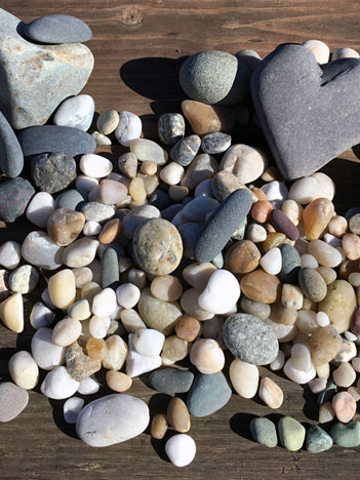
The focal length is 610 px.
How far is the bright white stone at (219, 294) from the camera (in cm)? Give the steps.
Edge pixels: (219, 269), (219, 314)
Real size ≈ 2.0 cm
Size in the image = 314 - 269 = 45 px
Depth = focal length × real size / size in the image = 610 × 2.0 / 45 = 27.1 cm
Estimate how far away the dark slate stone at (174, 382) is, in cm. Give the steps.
Edge pixels: (148, 377), (191, 385)
Real size ≈ 2.0 cm
Size in the image = √((191 - 148)² + (385 - 377)²) = 44 px
Depth = focal length × real size / size in the image = 610 × 2.0 / 44 = 27.7 cm
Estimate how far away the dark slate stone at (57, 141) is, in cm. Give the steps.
Edge pixels: (19, 141), (95, 141)
Real size ≈ 3.9 cm
Size in the image = 95 - 19 = 76 px
Depth = focal length × real size / size in the image = 610 × 3.9 / 76 = 31.3 cm
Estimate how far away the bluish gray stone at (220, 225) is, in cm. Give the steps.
Edge pixels: (251, 191), (194, 257)
Real size ≈ 4.0 cm
Size in the image = √((251 - 194)² + (257 - 191)²) = 87 px
Depth = focal length × real size / size in the image = 610 × 4.0 / 87 = 28.0 cm
